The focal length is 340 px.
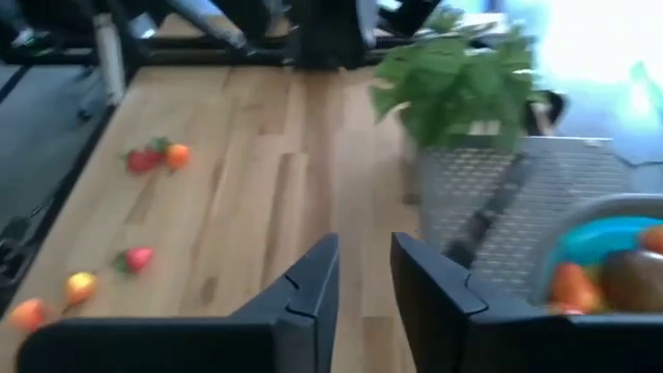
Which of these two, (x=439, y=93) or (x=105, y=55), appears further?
(x=105, y=55)

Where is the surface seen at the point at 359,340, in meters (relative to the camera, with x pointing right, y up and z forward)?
(0.026, -0.180, 0.389)

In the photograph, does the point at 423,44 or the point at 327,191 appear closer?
the point at 423,44

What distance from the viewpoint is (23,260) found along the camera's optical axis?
433 millimetres

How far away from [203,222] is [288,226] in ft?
0.402

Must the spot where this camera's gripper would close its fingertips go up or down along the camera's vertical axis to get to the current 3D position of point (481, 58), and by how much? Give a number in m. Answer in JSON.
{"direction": "up", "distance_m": 0.143}

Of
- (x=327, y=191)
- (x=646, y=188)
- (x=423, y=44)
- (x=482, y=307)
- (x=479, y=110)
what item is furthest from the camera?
(x=646, y=188)

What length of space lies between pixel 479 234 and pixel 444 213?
0.118ft

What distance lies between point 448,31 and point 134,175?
49.2 cm

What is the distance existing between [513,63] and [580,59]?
2.161 m

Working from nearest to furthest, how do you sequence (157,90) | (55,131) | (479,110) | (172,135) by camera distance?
(479,110)
(172,135)
(157,90)
(55,131)

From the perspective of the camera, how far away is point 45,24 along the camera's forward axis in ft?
2.201

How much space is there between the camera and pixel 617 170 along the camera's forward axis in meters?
0.348

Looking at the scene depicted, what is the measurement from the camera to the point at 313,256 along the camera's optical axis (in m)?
0.085

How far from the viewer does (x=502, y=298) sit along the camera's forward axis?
0.209 ft

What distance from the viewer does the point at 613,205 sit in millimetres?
242

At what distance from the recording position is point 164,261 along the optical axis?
0.446m

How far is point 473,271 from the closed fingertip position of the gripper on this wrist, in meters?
0.220

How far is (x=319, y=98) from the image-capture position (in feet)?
2.003

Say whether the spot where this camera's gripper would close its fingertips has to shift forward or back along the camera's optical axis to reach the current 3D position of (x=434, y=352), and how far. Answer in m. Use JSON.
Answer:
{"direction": "back", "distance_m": 0.034}

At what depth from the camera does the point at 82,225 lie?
477 millimetres

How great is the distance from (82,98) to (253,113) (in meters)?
1.779

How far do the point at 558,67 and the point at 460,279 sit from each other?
236.1cm

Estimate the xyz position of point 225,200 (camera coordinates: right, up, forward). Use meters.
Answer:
(-0.166, -0.022, 0.497)

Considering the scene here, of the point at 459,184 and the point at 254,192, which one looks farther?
the point at 254,192

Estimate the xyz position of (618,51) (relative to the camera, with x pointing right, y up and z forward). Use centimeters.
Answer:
(169.5, 81.1, 200.1)

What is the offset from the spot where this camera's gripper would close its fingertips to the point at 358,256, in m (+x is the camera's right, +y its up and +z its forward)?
(0.018, -0.075, 0.336)
